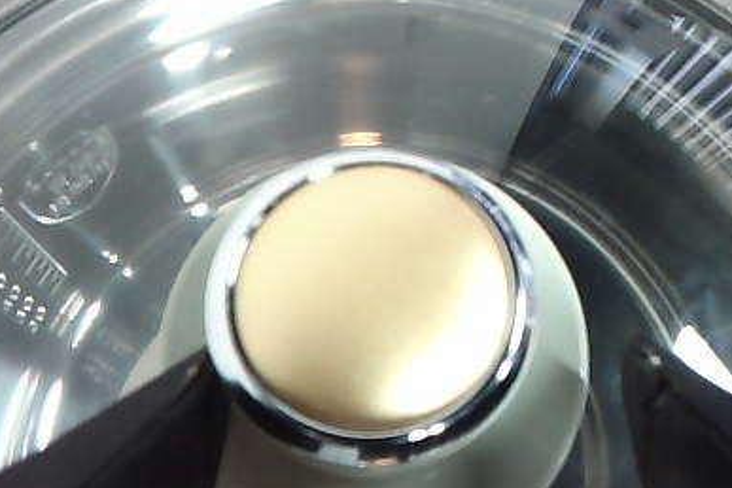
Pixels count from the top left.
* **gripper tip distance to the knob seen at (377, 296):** 2 centimetres
